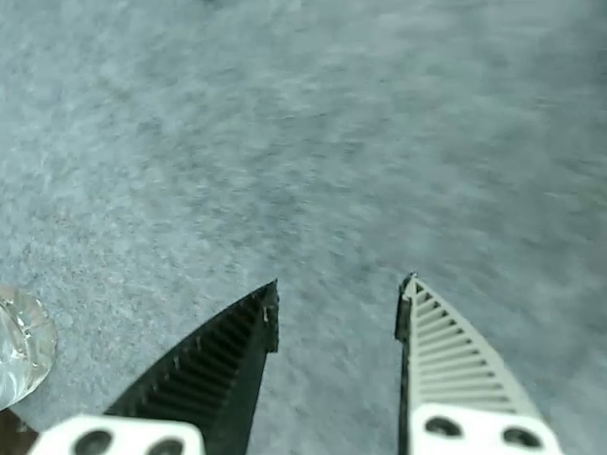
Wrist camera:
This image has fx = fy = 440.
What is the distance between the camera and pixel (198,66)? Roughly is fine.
20 cm.

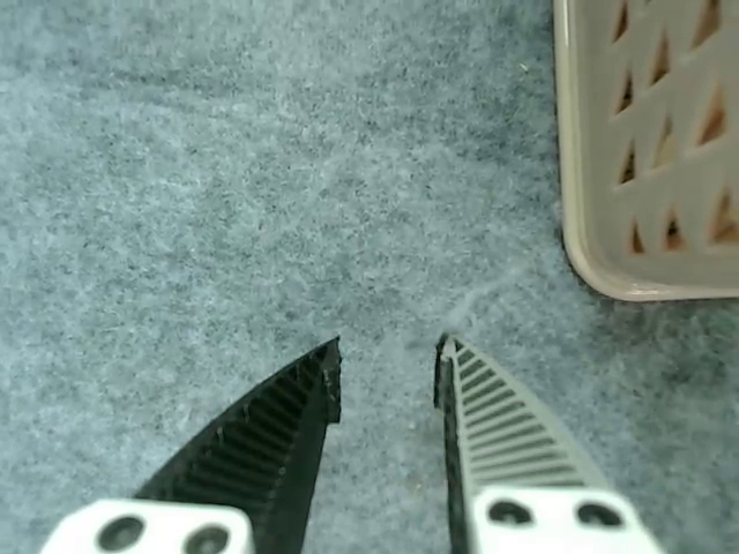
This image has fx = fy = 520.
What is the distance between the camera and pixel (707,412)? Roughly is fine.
14 cm.

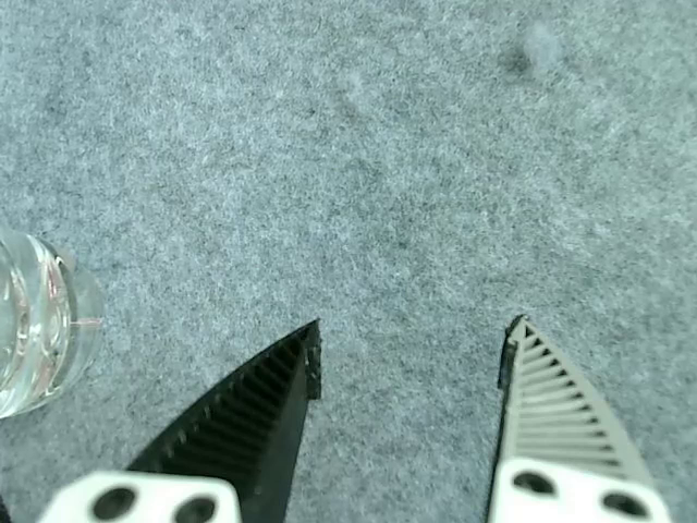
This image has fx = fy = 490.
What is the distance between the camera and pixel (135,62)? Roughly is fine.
20 cm.

